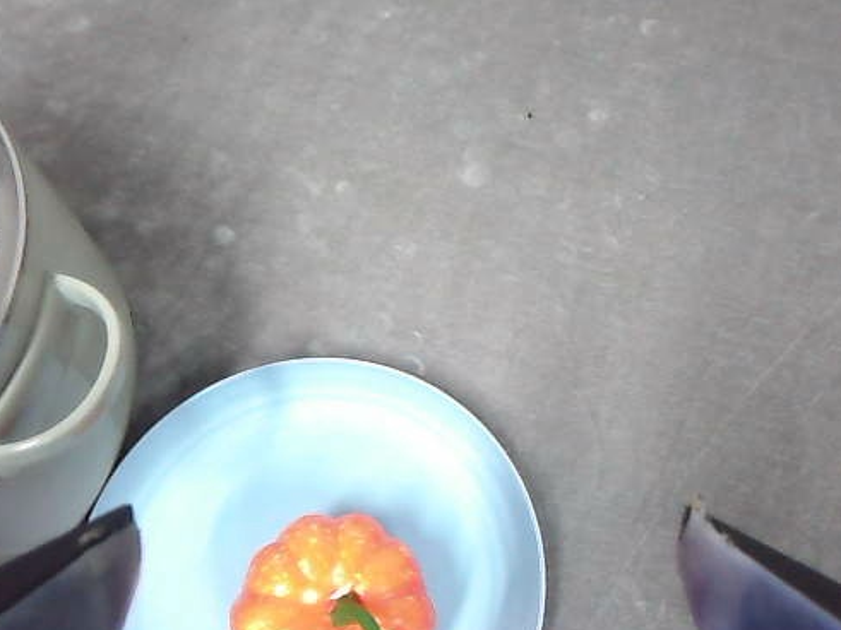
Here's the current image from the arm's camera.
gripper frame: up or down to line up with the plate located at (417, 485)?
down

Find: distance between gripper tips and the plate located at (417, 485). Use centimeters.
about 23.6 centimeters

